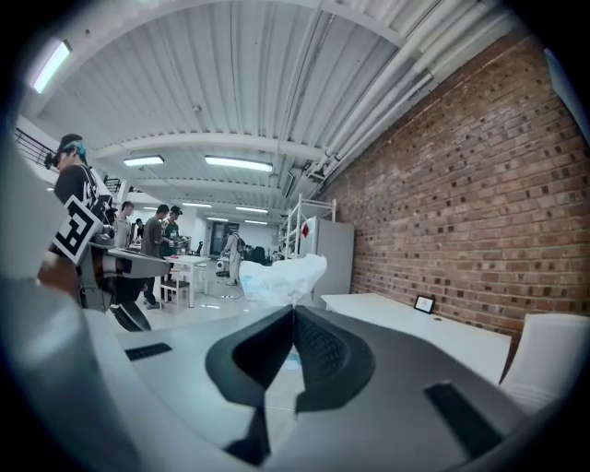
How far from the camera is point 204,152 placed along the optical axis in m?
2.29

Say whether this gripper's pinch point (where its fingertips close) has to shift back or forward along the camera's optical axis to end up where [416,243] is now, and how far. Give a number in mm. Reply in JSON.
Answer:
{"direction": "forward", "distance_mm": 801}

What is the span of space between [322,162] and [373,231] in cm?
131.9

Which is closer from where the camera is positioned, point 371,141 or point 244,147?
point 371,141

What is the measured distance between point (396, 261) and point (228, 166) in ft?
11.82

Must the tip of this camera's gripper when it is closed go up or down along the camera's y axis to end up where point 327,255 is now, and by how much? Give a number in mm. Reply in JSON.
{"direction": "down", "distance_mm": 155}

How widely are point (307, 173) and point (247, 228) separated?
9.195ft

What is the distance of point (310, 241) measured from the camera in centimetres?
158.6

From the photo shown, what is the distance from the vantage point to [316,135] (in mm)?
1917

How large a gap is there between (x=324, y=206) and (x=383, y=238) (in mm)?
1147

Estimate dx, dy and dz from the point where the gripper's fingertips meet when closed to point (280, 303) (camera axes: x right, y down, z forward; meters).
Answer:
(-0.009, 0.007, 0.011)

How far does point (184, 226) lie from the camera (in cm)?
405.4

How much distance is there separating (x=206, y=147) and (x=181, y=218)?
10.446ft

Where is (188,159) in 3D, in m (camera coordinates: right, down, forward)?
(-2.501, -1.789, 2.432)

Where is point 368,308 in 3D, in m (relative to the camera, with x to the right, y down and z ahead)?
(0.513, 0.521, 0.889)

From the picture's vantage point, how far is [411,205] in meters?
0.96

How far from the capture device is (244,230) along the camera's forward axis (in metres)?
4.43

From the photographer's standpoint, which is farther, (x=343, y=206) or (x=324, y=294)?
(x=343, y=206)

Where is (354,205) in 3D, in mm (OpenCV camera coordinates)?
(777, -444, 1812)

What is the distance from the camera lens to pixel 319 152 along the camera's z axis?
2.16 m

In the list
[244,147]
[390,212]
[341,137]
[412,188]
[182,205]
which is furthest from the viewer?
[182,205]

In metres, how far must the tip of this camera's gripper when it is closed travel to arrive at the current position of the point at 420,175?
1.39

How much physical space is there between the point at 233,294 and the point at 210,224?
9.021 feet

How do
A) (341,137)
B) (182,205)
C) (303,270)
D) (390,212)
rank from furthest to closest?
(182,205), (341,137), (390,212), (303,270)

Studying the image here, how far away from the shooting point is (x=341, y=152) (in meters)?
1.71

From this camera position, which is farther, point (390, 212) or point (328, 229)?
point (328, 229)

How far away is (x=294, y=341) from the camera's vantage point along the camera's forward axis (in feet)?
0.33
